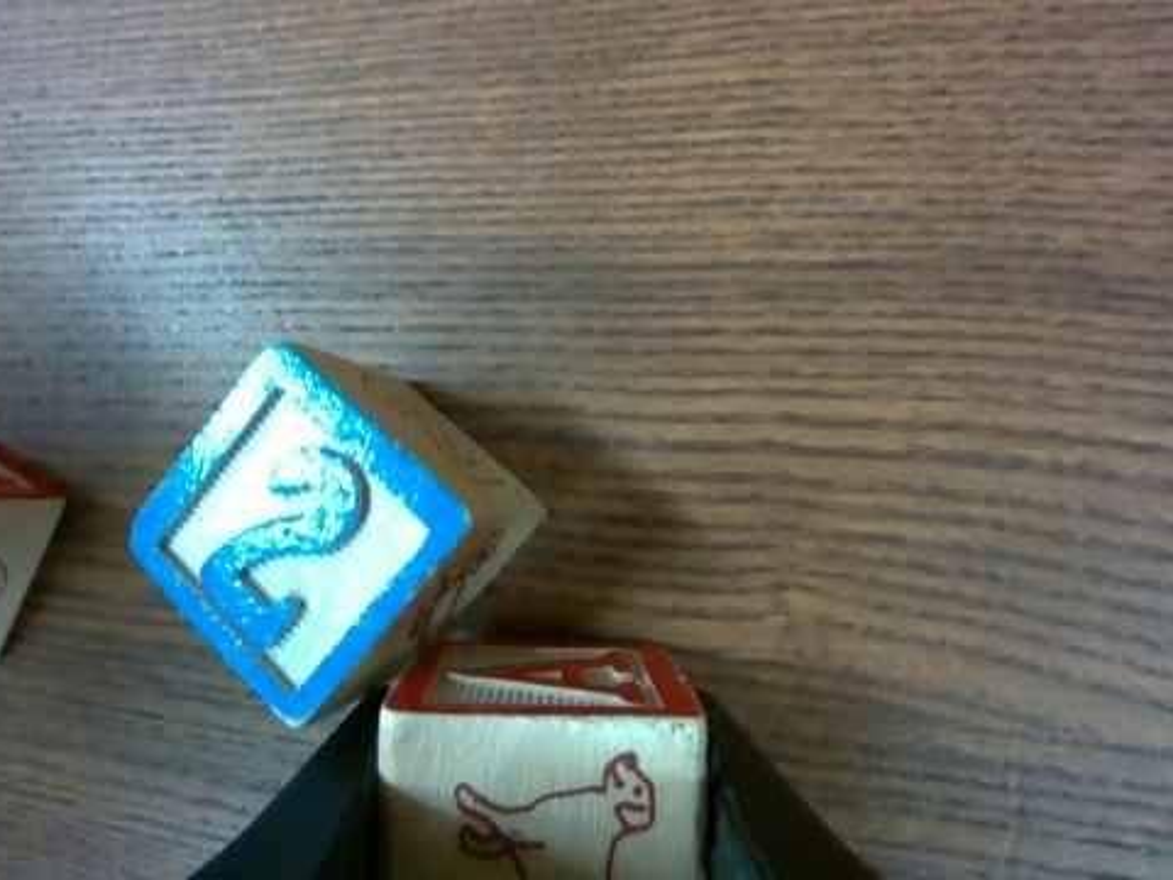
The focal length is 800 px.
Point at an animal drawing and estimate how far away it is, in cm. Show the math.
Pixel: (509, 832)
Opposite edges: (459, 845), (654, 809)
Apparent span = sqrt((654 - 459)**2 + (845 - 809)**2) = 198 px
True span ~ 1.8 cm
Distance from the camera = focal length * true span / apparent span = 800 * 1.8 / 198 = 7.3 cm
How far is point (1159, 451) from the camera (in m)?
0.09
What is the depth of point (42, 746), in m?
0.12
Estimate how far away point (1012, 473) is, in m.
0.09
